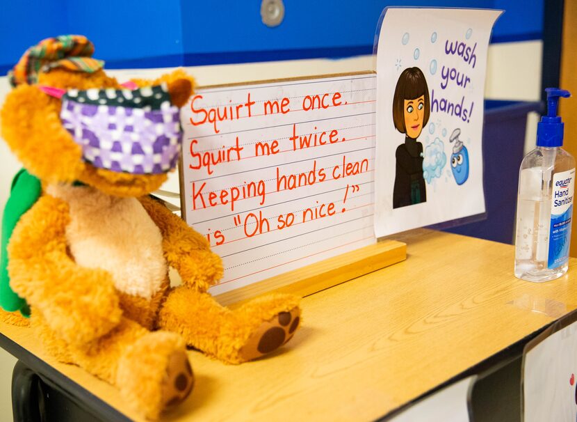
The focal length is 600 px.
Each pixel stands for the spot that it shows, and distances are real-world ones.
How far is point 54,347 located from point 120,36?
530 mm

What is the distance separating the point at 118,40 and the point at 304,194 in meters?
0.40

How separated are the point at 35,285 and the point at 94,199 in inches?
4.5

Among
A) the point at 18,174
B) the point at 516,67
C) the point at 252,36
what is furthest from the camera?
the point at 516,67

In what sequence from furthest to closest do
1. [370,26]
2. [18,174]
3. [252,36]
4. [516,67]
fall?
[516,67] → [370,26] → [252,36] → [18,174]

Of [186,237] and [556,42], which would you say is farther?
[556,42]

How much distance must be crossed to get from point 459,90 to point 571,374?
0.56 meters

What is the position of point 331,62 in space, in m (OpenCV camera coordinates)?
(0.08, -0.29, 1.17)

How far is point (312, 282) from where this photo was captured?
0.94 meters

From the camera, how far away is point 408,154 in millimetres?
1099

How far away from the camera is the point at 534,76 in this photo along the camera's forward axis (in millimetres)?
1890

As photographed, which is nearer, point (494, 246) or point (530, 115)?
point (494, 246)

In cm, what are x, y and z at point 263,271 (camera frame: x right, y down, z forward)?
(-4, 9, 92)

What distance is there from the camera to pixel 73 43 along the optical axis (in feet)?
2.05

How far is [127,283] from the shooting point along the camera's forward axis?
0.68m

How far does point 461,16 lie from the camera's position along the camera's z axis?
113 centimetres

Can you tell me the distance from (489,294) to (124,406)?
0.57m

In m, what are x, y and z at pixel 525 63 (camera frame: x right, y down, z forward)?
(0.72, -0.45, 1.84)

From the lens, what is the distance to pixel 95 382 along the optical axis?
0.67 meters

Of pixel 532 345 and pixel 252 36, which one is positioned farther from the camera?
pixel 252 36

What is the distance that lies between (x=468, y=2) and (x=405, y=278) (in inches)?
31.2

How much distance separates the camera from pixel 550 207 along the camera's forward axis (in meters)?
0.96

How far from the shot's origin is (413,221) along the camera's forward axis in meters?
1.14
